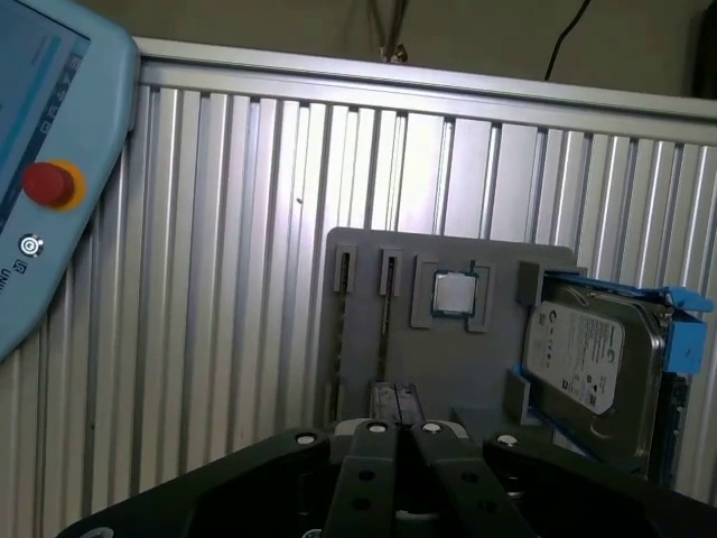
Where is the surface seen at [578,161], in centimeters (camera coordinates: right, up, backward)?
(18.4, 9.4, -36.8)

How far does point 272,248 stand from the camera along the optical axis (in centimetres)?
36.6

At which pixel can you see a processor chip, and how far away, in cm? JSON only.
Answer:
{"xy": [452, 293], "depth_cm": 35.5}

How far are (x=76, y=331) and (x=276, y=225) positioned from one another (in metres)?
0.188

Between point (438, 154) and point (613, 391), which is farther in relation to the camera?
point (438, 154)

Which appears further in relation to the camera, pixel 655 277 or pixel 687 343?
pixel 655 277

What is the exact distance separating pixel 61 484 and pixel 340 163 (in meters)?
0.363

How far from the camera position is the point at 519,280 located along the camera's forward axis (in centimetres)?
36.4

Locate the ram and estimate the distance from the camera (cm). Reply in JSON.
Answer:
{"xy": [383, 324], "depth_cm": 36.2}

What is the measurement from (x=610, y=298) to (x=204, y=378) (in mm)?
310

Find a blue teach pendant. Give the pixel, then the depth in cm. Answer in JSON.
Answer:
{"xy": [38, 169], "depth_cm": 30.2}

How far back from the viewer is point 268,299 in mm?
369

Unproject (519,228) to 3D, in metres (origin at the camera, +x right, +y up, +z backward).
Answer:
(0.134, 0.039, -0.371)

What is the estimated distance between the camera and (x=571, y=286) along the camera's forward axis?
0.309m

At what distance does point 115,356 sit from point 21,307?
78mm

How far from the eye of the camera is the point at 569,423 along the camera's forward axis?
29.6 centimetres

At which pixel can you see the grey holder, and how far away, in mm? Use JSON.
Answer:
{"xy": [448, 371], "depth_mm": 373}

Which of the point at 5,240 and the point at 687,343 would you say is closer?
the point at 687,343

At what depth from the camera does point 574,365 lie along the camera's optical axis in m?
0.296

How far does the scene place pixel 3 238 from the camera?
32.4cm

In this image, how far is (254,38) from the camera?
1035mm
